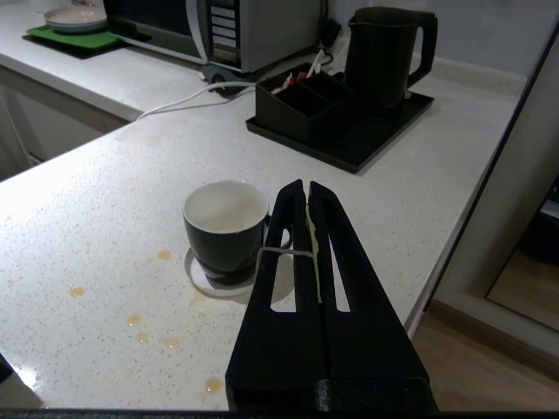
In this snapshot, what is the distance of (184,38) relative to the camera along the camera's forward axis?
0.911 meters

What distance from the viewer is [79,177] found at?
23.35 inches

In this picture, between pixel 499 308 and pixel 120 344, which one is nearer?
pixel 120 344

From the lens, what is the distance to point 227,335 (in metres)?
0.391

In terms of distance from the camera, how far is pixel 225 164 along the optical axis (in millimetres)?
631

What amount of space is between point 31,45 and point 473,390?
66.41 inches

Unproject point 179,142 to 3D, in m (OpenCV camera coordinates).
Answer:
(-0.180, -0.119, 0.679)

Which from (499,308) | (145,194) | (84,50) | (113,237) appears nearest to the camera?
(113,237)

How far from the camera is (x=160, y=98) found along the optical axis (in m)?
0.830

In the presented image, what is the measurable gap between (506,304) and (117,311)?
1521 mm

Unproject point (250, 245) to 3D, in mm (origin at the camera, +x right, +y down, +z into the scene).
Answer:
(-31, 39, 406)

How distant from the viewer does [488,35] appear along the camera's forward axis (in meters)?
0.877

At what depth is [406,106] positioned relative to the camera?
0.803 metres

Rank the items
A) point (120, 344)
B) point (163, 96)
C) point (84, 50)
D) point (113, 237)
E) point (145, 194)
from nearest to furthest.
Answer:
point (120, 344) < point (113, 237) < point (145, 194) < point (163, 96) < point (84, 50)

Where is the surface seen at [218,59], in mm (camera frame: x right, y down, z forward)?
(-141, -345, 874)

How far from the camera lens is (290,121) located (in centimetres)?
65.0

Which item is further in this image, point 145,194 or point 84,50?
point 84,50

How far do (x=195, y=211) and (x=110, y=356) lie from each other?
167 mm

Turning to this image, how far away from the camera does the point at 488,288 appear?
120.7 cm

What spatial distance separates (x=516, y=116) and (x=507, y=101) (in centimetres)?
6.4

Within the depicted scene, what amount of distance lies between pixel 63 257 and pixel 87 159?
22.7 cm

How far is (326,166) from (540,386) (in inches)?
44.76

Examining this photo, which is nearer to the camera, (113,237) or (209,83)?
(113,237)
